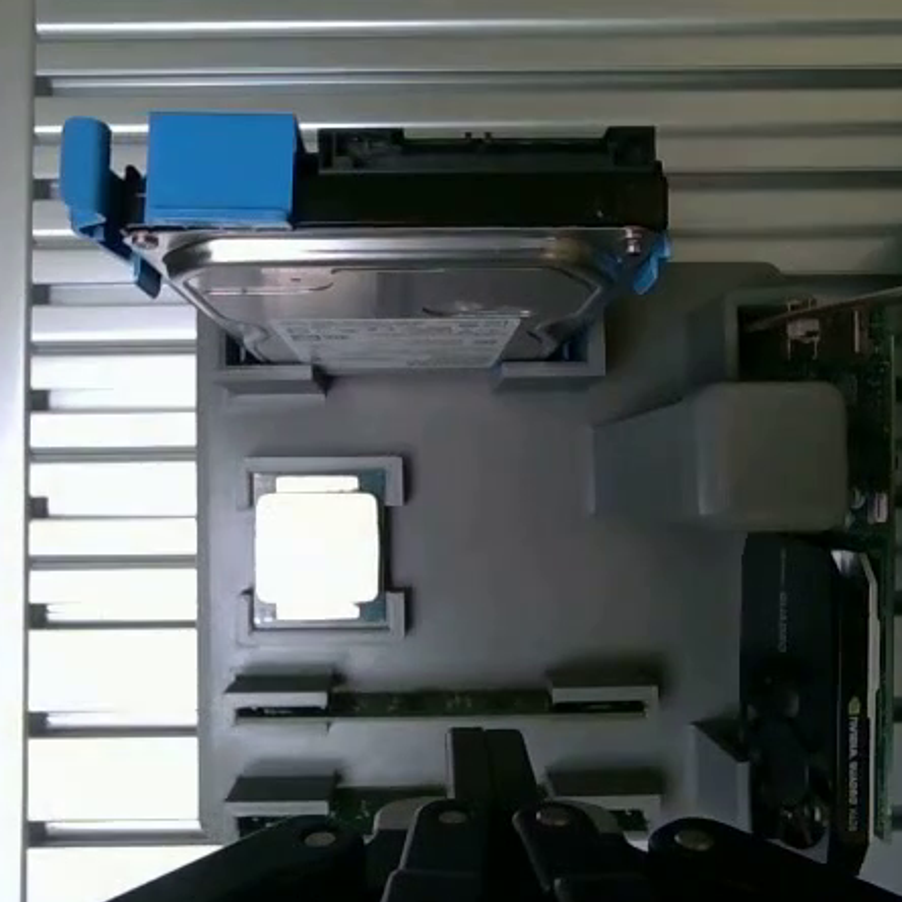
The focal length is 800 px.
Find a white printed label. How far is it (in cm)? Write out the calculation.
Location: (470, 340)
Opposite edges: (289, 345), (509, 343)
Span in pixels = sqrt((509 - 289)^2 + (345 - 343)^2) = 220 px
Real span ≈ 6.2 cm
Depth = focal length * real span / span in pixels = 800 * 6.2 / 220 = 22.5 cm
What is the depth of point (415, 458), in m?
0.289
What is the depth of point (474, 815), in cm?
10.8
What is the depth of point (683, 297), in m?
0.294
